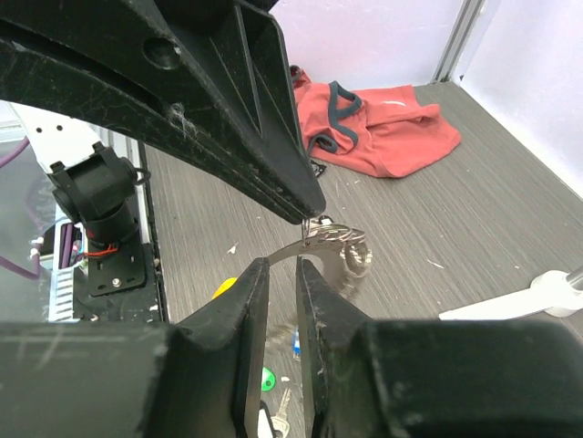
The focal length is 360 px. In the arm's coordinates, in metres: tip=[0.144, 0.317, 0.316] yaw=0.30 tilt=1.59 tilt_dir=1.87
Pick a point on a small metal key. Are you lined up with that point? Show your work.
Small metal key: pixel (280, 419)
Spot straight below the gripper: (262, 426)
Gap right in the picture ≈ 0.018 m
Gap up in the picture ≈ 0.007 m
Picture right, in the arm's axes = (cos(yaw), sin(yaw)) = (cos(0.30), sin(0.30)) = (0.955, 0.296)
Picture up, in the arm's axes = (-sin(yaw), cos(yaw)) = (-0.296, 0.955)
Move = gap right × picture right + gap up × picture up = 0.018 × (0.955, 0.296) + 0.007 × (-0.296, 0.955) = (0.015, 0.012) m
New position = tip + move = (0.144, 0.317) + (0.015, 0.012) = (0.159, 0.329) m
Length of the move = √(0.015² + 0.012²) = 0.019 m
Lined up (within 0.02 m)? 0.019 < 0.02, so yes
